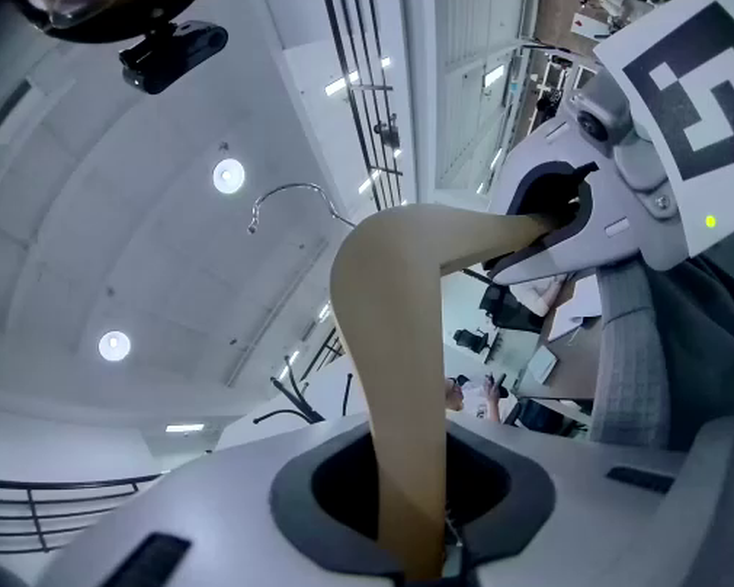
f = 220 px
Estimate depth: pixel column 367, row 144. A rough figure will do. Answer in a sentence. From the viewpoint of this photo, pixel column 367, row 144 is 3586 millimetres away.
camera to pixel column 356, row 337 distance pls
A rough figure will do. Answer in a sentence. The image puts pixel column 356, row 337 at a depth of 89 millimetres.
whats closer to the camera pixel column 320, row 419 or pixel column 571, row 427
Answer in a sentence. Pixel column 320, row 419 and pixel column 571, row 427 differ in depth, and the closer of them is pixel column 320, row 419.
Is pixel column 303, row 237 more than 10000 millimetres from where the picture was taken? No.
is pixel column 403, row 362 nearer to camera compared to pixel column 589, row 347 Yes.
